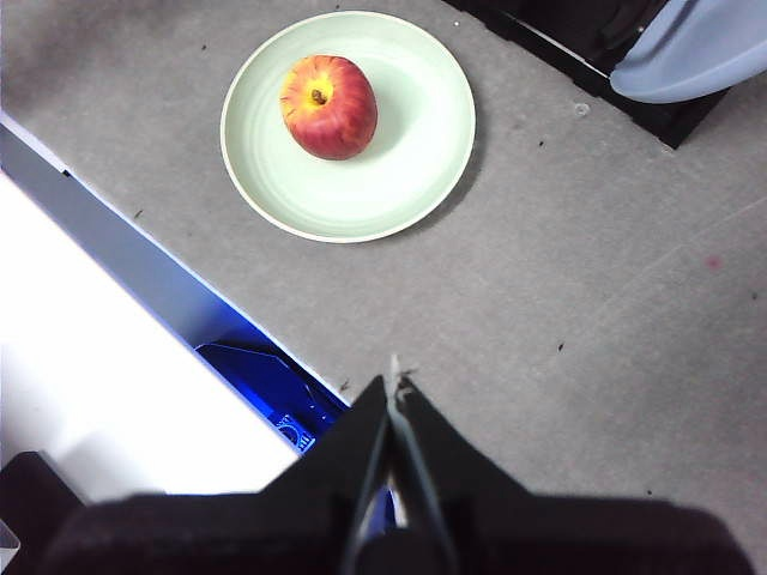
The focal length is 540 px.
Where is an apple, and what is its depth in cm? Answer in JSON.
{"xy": [328, 108], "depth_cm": 37.7}
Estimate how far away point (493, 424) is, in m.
0.388
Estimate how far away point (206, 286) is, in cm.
42.1
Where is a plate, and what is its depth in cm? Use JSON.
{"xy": [363, 198], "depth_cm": 42.7}
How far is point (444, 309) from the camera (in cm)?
40.9
